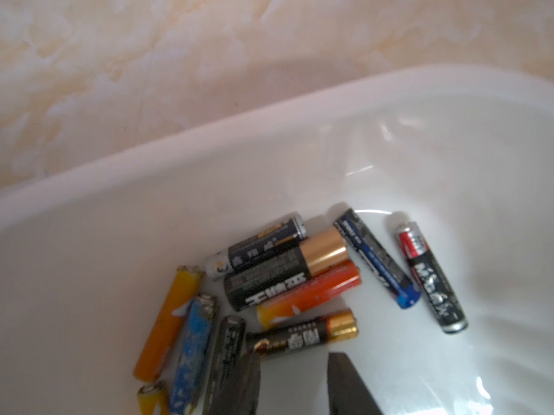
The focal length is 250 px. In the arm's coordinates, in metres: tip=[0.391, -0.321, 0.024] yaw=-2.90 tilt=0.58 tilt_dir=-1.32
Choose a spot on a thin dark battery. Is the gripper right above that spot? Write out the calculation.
Thin dark battery: pixel (334, 327)
Going straight down, the gripper lands at: (290, 358)
Error right in the picture ≈ 0.017 m
Error up in the picture ≈ 0.013 m
Picture right, in the arm's axes = (cos(yaw), sin(yaw)) = (cos(-2.90), sin(-2.90)) = (-0.971, -0.239)
Picture up, in the arm's axes = (-sin(yaw), cos(yaw)) = (0.239, -0.971)
Move = error right × picture right + error up × picture up = 0.017 × (-0.971, -0.239) + 0.013 × (0.239, -0.971) = (-0.013, -0.017) m
Target = tip + move = (0.391, -0.321) + (-0.013, -0.017) = (0.378, -0.338) m
Distance to move = √((-0.013)² + (-0.017)²) = 0.021 m
Lined up (within 0.02 m)? 0.021 ≥ 0.02, so no
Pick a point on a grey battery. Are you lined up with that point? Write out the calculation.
Grey battery: pixel (284, 234)
Going straight down, the gripper lands at: (290, 358)
Error right in the picture ≈ -0.002 m
Error up in the picture ≈ 0.046 m
Picture right, in the arm's axes = (cos(yaw), sin(yaw)) = (cos(-2.90), sin(-2.90)) = (-0.971, -0.239)
Picture up, in the arm's axes = (-sin(yaw), cos(yaw)) = (0.239, -0.971)
Move = error right × picture right + error up × picture up = -0.002 × (-0.971, -0.239) + 0.046 × (0.239, -0.971) = (0.013, -0.044) m
Target = tip + move = (0.391, -0.321) + (0.013, -0.044) = (0.404, -0.365) m
Distance to move = √(0.013² + (-0.044)²) = 0.046 m
Lined up (within 0.02 m)? 0.046 ≥ 0.02, so no
